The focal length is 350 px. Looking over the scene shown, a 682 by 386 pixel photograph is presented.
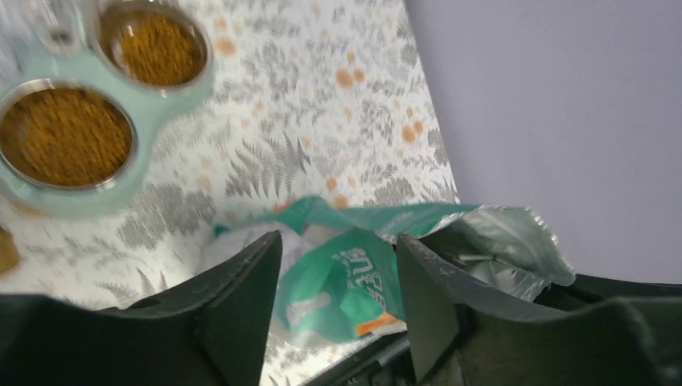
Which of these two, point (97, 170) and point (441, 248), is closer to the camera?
point (441, 248)

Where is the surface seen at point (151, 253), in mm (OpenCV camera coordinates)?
(-238, 71, 427)

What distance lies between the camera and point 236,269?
0.099 m

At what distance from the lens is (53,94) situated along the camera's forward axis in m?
0.361

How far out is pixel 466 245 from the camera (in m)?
0.279

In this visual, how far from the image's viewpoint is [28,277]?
0.358 metres

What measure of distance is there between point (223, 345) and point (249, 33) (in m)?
0.578

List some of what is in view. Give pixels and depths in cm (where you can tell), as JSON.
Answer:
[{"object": "bag", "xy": [355, 273]}, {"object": "pet food", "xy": [63, 137], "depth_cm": 37.1}]

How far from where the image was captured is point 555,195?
2.222ft

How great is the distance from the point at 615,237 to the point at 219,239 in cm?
67.4

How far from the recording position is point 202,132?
19.19 inches

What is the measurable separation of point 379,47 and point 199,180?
47.6cm

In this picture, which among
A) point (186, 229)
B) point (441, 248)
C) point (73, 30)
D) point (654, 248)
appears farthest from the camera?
point (654, 248)

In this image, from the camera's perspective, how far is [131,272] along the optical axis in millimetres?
411

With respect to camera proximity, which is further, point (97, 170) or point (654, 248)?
point (654, 248)

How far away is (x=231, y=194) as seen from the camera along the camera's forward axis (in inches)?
19.56

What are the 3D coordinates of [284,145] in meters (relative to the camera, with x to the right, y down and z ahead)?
(-0.094, -0.083, 0.560)

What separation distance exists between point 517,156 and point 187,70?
632mm
